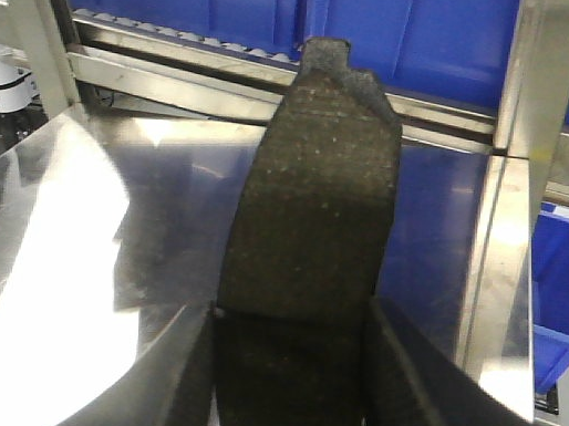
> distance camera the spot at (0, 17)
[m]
Along the camera's viewing axis, the spot at (0, 17) is 0.799 metres out.
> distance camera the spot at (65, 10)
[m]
Along the camera's viewing axis, the spot at (65, 10) is 0.731 metres out.
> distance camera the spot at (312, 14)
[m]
Along the camera's viewing axis, the spot at (312, 14) is 0.698 metres out.
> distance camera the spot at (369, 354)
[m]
Along the camera's viewing axis, the spot at (369, 354) is 0.109 metres out.
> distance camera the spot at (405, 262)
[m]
Along the camera's viewing axis, the spot at (405, 262) is 0.495 metres out.
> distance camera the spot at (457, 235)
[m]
Along the camera's viewing axis, the spot at (457, 235) is 0.518 metres out.
